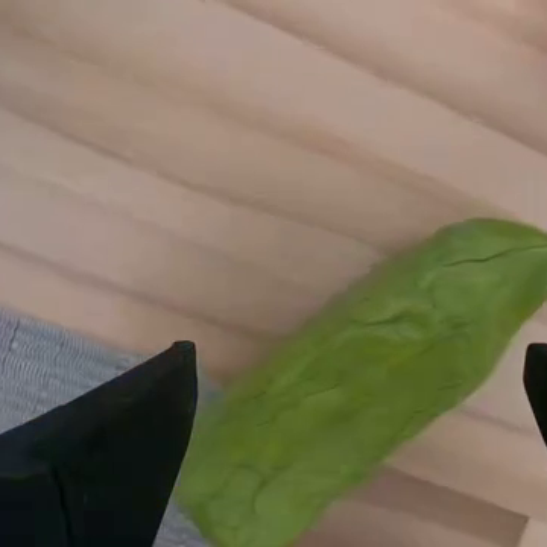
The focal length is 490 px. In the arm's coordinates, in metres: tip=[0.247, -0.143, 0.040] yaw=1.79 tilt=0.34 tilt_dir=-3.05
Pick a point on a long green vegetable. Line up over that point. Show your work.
Long green vegetable: pixel (373, 373)
Spot straight below the gripper: (356, 339)
Offset right in the image ≈ 0.005 m
Offset up in the image ≈ -0.009 m
Image right, in the arm's axes = (cos(yaw), sin(yaw)) = (cos(1.79), sin(1.79)) = (-0.217, 0.976)
Image up, in the arm's axes = (-sin(yaw), cos(yaw)) = (-0.976, -0.217)
Move = offset right × image right + offset up × image up = 0.005 × (-0.217, 0.976) + (-0.009) × (-0.976, -0.217) = (0.008, 0.007) m
Goal = tip + move = (0.247, -0.143) + (0.008, 0.007) = (0.255, -0.136) m
Distance to move = √(0.008² + 0.007²) = 0.011 m
Already lined up (within 0.02 m)? 0.011 < 0.02, so yes
